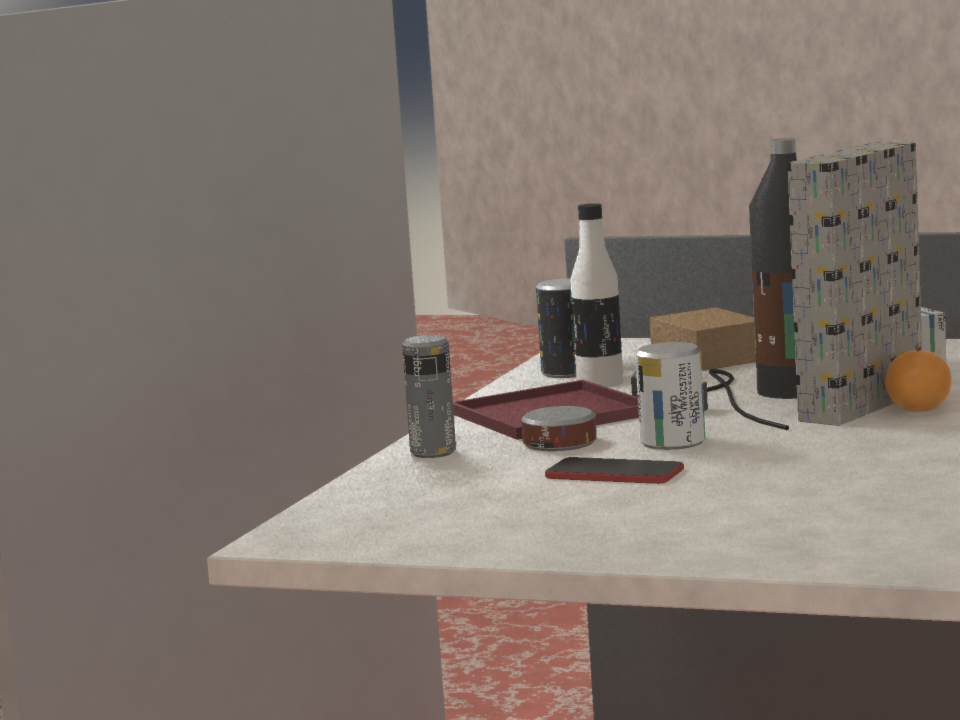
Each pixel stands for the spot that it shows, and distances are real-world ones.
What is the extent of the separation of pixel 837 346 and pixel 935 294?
0.564 m

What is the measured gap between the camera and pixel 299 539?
228.0 centimetres

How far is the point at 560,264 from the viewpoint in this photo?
7.229 meters

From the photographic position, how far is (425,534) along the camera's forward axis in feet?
7.435

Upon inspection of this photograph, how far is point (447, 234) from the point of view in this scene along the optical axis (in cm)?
779.3

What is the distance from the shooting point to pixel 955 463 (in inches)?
94.44

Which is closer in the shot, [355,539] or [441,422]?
[355,539]

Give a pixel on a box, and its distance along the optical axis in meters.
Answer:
(711, 334), 2.948 meters

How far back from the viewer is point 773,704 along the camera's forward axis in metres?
3.309

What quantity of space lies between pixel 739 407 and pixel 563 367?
0.311 metres

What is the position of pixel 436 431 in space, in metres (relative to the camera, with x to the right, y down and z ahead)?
(-0.049, 0.081, 2.572)

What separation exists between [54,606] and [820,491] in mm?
816

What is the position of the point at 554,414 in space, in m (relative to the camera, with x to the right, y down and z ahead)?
(0.085, 0.062, 2.600)

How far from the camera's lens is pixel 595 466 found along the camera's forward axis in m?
2.458

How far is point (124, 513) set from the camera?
2.548 m

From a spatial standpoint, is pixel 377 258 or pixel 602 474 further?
pixel 377 258

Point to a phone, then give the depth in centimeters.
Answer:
[614, 470], 243.5 centimeters

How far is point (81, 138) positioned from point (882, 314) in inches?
37.14

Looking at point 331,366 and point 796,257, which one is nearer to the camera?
point 796,257
